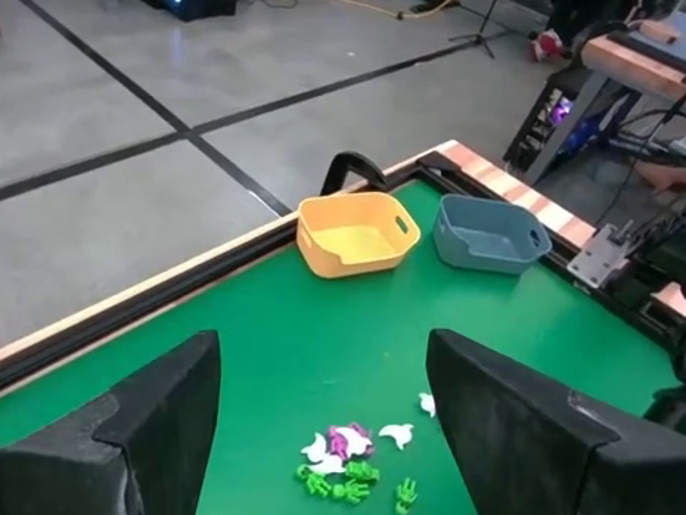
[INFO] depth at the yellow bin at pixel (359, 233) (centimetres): 69.8
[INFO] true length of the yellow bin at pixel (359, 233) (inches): 6.7
